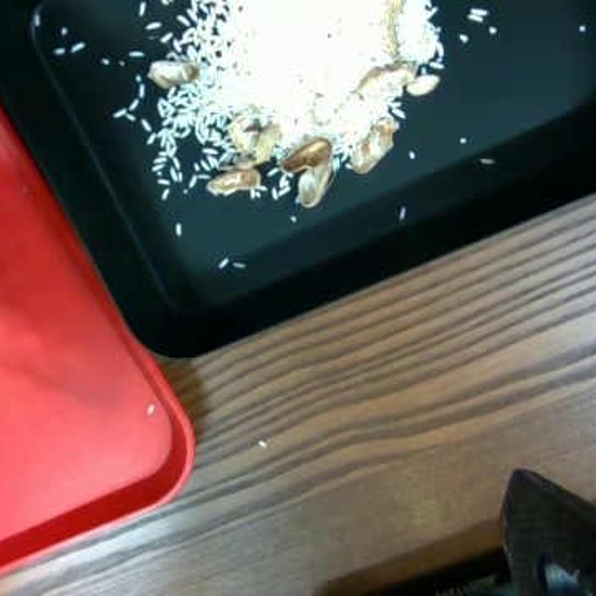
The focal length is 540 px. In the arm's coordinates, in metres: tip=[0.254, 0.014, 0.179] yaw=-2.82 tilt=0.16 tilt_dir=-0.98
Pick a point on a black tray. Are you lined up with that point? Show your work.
Black tray: pixel (576, 105)
Going straight down, the gripper lands at: (260, 263)
Gap right in the picture ≈ 0.144 m
Gap up in the picture ≈ 0.078 m
Picture right, in the arm's axes = (cos(yaw), sin(yaw)) = (cos(-2.82), sin(-2.82)) = (-0.949, -0.316)
Picture up, in the arm's axes = (-sin(yaw), cos(yaw)) = (0.316, -0.949)
Move = gap right * picture right + gap up * picture up = 0.144 * (-0.949, -0.316) + 0.078 * (0.316, -0.949) = (-0.112, -0.120) m
New position = tip + move = (0.254, 0.014) + (-0.112, -0.120) = (0.142, -0.106) m
Distance to move = sqrt((-0.112)^2 + (-0.120)^2) = 0.164 m
Lined up (within 0.02 m)? 0.164 >= 0.02, so no
